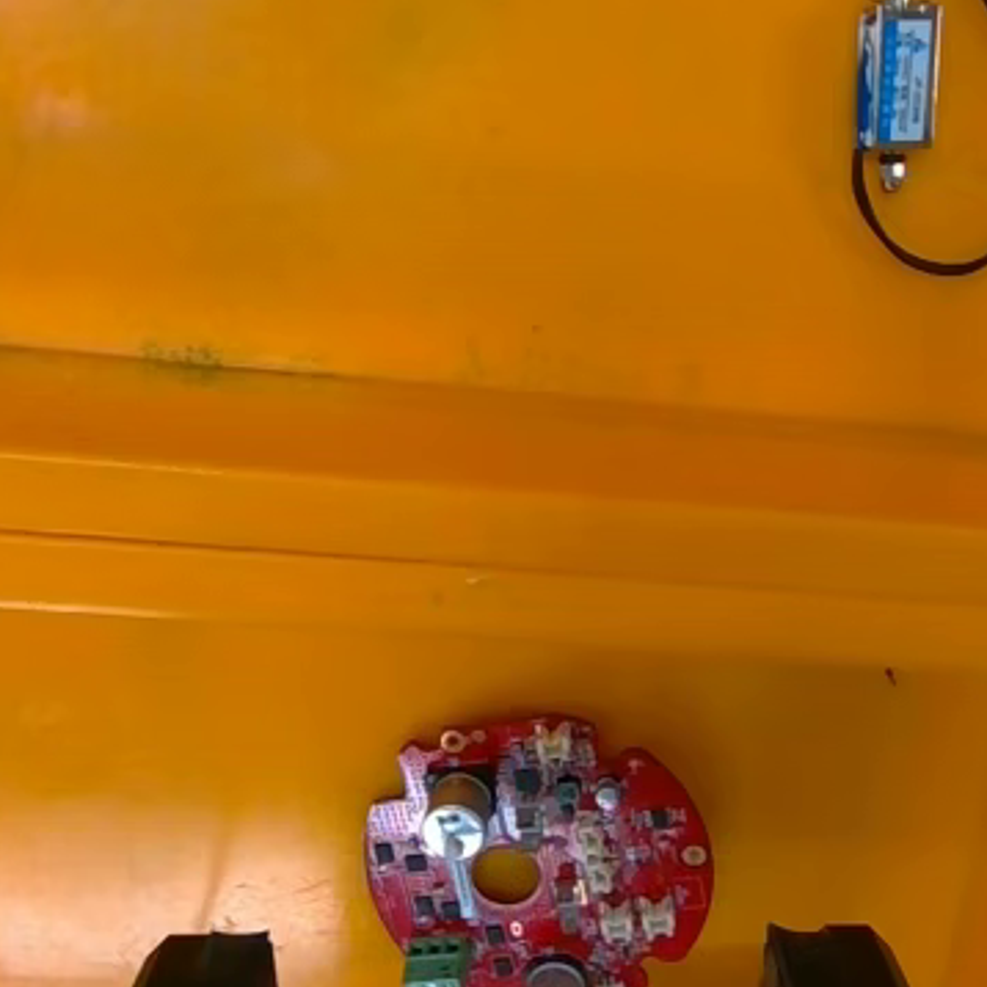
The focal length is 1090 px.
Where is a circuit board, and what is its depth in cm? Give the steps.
Location: (621, 861)
Opposite edges: (368, 853), (712, 875)
Apparent span = sqrt((712 - 368)^2 + (875 - 853)^2) = 345 px
True span: about 9.1 cm
Depth = focal length * true span / apparent span = 1090 * 9.1 / 345 = 28.8 cm
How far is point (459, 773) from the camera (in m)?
0.277
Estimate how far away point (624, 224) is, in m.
0.252
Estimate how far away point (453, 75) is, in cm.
24.0
